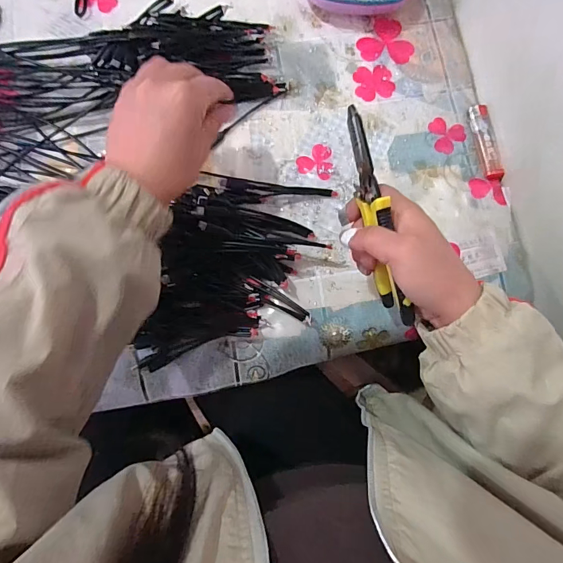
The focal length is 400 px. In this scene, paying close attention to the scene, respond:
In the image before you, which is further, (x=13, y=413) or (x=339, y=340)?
(x=339, y=340)

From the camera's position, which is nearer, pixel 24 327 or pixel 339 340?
pixel 24 327

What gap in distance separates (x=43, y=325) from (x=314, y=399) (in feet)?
1.075

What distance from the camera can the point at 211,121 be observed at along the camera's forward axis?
0.321 metres

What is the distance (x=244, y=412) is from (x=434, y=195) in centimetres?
32.5

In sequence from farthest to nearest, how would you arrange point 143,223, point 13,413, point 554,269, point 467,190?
point 467,190
point 554,269
point 143,223
point 13,413

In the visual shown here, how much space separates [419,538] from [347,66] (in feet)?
1.456

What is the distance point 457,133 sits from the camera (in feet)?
1.420

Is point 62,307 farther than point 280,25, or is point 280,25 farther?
point 280,25

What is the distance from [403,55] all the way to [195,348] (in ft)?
1.305

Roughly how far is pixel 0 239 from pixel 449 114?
1.427ft

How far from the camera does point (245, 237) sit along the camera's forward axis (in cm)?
38.0

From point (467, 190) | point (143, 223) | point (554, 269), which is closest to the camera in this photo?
point (143, 223)

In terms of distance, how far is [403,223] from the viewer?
11.50 inches

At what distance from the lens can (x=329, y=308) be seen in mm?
414

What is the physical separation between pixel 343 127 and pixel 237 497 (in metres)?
0.364

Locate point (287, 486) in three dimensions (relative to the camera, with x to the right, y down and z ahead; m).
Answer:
(0.006, 0.168, 0.345)

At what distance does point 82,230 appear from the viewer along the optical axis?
252 mm

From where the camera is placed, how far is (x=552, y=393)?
0.257 metres

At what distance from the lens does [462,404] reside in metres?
0.292

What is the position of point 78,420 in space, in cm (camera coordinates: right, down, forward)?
(-15.3, 10.5, 32.7)

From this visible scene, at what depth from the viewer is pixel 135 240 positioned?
272 mm

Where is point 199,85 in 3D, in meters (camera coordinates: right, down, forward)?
(-0.060, -0.146, 0.296)
